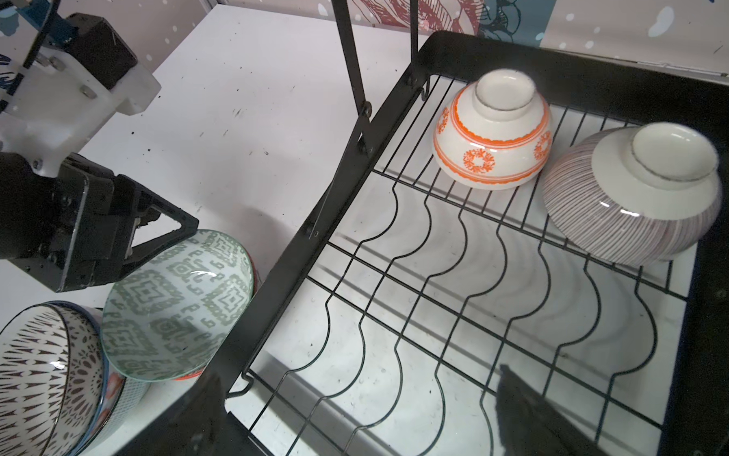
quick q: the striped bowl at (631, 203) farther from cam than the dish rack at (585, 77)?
nope

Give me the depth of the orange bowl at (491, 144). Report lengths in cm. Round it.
24

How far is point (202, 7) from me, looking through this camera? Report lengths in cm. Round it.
58

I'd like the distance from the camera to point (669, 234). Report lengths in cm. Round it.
19

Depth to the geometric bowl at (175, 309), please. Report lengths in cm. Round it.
25

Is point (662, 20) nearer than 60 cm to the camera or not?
yep

